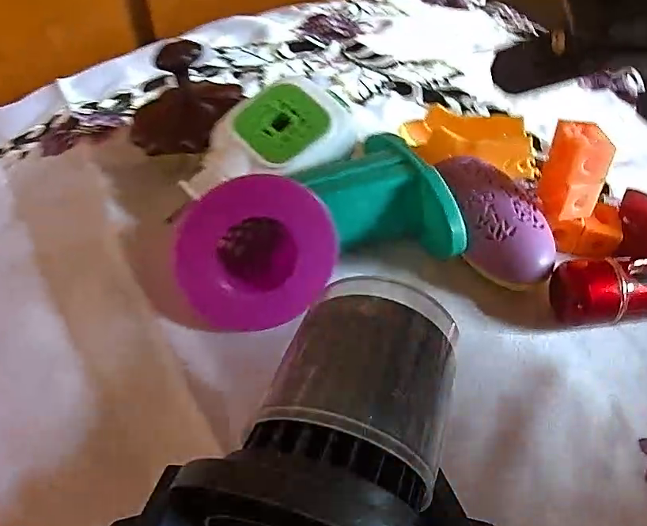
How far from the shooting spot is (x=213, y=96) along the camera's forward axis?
0.235m

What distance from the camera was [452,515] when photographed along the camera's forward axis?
0.280 feet

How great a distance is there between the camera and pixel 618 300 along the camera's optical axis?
0.531 ft

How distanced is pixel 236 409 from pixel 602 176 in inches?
6.58

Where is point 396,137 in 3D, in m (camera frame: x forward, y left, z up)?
(0.203, -0.031, 0.055)

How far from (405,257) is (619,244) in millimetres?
99

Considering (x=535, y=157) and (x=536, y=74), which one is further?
(x=535, y=157)

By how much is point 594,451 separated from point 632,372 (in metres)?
0.041

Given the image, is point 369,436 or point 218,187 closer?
point 369,436

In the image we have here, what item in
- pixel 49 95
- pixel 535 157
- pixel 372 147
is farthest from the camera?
pixel 49 95

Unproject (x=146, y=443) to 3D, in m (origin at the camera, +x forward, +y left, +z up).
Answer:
(0.144, 0.058, -0.058)

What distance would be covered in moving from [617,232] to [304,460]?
0.178 meters

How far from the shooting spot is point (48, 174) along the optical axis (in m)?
0.250

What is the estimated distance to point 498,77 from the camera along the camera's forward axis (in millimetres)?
149

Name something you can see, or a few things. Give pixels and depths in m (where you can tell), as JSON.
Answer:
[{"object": "red metallic cylinder", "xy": [614, 287], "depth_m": 0.161}, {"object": "clear cup", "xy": [353, 421]}, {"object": "teal spool", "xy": [385, 196], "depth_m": 0.187}, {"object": "magenta spool", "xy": [255, 251], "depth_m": 0.174}, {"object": "green-and-white cube", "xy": [286, 125], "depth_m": 0.202}]

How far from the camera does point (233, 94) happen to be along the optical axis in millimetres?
240

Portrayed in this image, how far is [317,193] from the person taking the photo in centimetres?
17.9

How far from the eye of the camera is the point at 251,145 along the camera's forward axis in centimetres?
19.9
